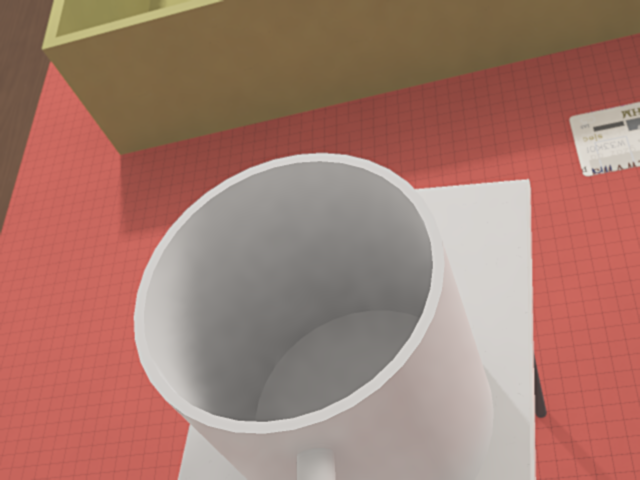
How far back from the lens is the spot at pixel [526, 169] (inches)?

Approx. 23.1 in.

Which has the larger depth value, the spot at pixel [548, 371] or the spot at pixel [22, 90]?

The spot at pixel [22, 90].

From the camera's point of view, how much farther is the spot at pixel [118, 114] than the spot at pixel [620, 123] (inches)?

Approx. 3.8 in.

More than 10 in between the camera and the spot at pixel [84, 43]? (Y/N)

Y.

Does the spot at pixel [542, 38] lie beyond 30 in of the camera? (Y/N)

N.

